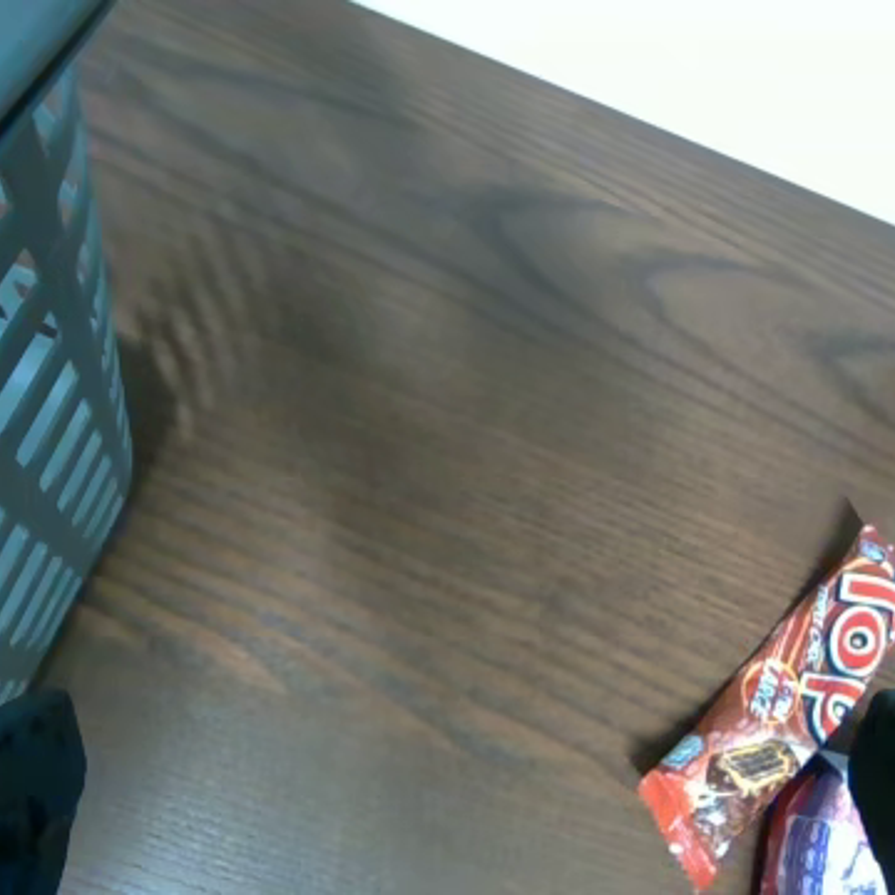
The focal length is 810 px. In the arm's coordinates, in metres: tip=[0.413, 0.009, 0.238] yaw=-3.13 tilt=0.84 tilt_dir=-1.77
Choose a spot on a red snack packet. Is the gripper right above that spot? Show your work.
Red snack packet: at (794, 692)
Going straight down, the gripper lands at: (323, 746)
Gap right in the picture: about 0.198 m
Gap up in the picture: about 0.023 m
Picture right, in the arm's axes = (cos(yaw), sin(yaw)) = (cos(-3.13), sin(-3.13)) = (-1.000, -0.012)
Picture up, in the arm's axes = (-sin(yaw), cos(yaw)) = (0.012, -1.000)
Move = gap right * picture right + gap up * picture up = 0.198 * (-1.000, -0.012) + 0.023 * (0.012, -1.000) = (-0.198, -0.025) m
Target = tip + move = (0.413, 0.009) + (-0.198, -0.025) = (0.215, -0.016) m
Length of the move = sqrt((-0.198)^2 + (-0.025)^2) = 0.200 m
Lined up (within 0.02 m)? 0.200 >= 0.02, so no
